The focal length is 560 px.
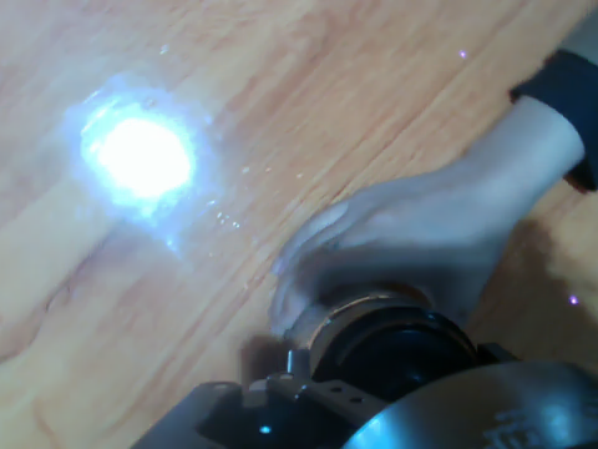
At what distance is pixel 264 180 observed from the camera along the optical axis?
305 mm

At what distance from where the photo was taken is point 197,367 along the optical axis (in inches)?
11.92

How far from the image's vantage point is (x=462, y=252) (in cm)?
27.1

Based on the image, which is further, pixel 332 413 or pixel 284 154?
pixel 284 154

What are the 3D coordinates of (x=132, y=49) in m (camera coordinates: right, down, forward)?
(-0.086, -0.091, 0.293)

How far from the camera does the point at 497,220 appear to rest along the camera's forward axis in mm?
276

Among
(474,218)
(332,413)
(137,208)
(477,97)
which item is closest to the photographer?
(332,413)

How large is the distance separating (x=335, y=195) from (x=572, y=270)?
0.147 meters

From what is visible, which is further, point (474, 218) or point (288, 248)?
point (288, 248)

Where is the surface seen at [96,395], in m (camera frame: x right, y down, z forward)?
(-0.106, 0.090, 0.296)

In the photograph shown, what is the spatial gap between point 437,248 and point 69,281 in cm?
18.8

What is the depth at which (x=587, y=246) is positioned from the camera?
0.332 meters

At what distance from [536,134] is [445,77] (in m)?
0.064

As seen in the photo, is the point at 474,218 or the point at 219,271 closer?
the point at 474,218

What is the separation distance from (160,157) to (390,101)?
129 millimetres

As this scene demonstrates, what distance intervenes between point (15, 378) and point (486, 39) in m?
0.312

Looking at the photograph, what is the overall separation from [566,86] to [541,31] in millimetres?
58

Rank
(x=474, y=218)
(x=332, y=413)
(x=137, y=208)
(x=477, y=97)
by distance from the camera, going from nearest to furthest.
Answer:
1. (x=332, y=413)
2. (x=474, y=218)
3. (x=137, y=208)
4. (x=477, y=97)

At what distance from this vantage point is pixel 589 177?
0.302 m

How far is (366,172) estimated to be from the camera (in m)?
0.312

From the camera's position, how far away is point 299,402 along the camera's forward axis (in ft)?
0.395

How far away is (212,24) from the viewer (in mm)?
298

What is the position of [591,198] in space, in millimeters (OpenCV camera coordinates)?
(171, -15, 331)
